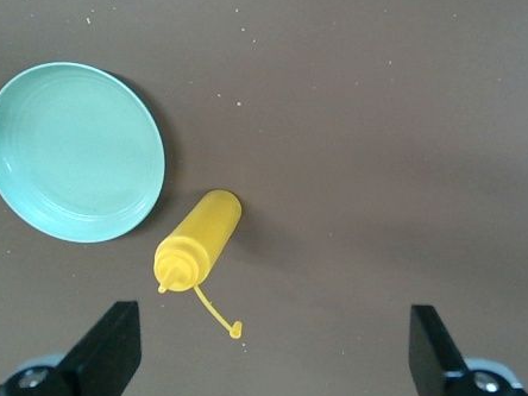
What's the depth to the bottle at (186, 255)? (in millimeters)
375
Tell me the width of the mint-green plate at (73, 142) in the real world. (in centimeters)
19.7
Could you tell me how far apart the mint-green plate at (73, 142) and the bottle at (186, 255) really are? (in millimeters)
226
